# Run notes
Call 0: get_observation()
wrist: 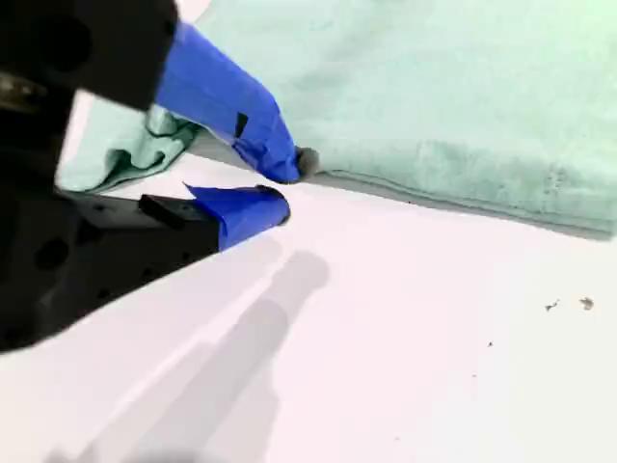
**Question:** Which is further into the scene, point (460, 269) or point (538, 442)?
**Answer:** point (460, 269)

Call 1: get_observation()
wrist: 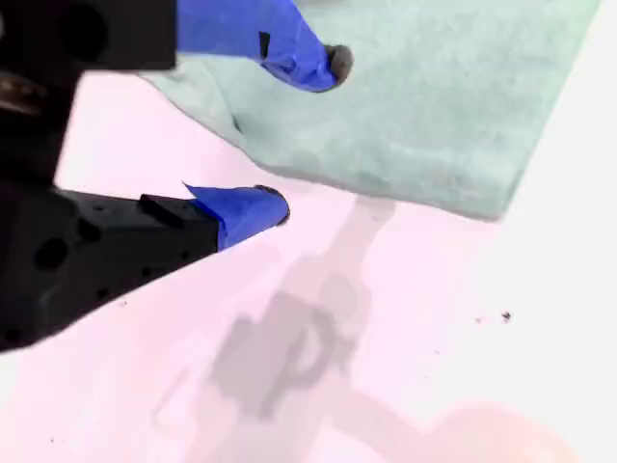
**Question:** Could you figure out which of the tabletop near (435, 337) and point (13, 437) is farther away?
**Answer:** point (13, 437)

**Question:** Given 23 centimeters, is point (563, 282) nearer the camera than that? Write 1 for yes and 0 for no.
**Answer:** 1

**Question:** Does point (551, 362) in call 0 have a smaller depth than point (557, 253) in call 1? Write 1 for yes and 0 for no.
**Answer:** 1

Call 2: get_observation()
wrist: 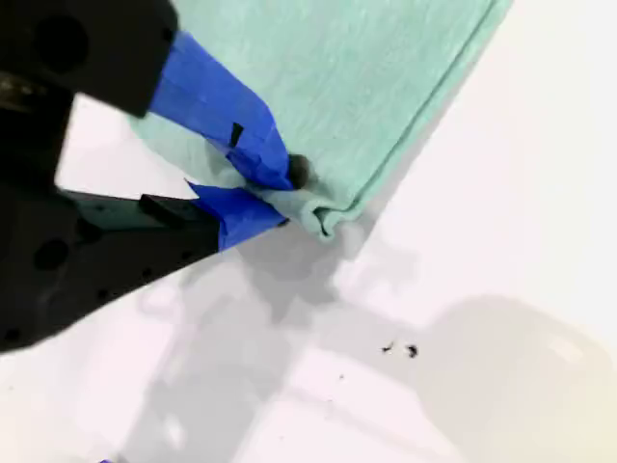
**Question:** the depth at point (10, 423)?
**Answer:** ~21.5 centimeters

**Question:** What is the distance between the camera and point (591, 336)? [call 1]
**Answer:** ~12.5 centimeters

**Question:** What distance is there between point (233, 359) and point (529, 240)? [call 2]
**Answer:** ~11.0 centimeters

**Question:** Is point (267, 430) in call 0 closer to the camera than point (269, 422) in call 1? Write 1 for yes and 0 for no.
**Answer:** 1

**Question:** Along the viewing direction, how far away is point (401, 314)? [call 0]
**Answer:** ~13.8 centimeters

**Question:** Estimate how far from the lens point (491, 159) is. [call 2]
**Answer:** ~11.6 centimeters

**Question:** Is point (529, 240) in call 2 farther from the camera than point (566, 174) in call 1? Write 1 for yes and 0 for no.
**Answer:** 0

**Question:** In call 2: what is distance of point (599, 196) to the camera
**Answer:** ~10.2 centimeters

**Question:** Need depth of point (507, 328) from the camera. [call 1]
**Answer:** ~13.5 centimeters

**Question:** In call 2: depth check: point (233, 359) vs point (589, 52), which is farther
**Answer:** point (233, 359)

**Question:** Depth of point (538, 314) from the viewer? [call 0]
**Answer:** ~12.1 centimeters

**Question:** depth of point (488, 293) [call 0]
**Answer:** ~13.2 centimeters

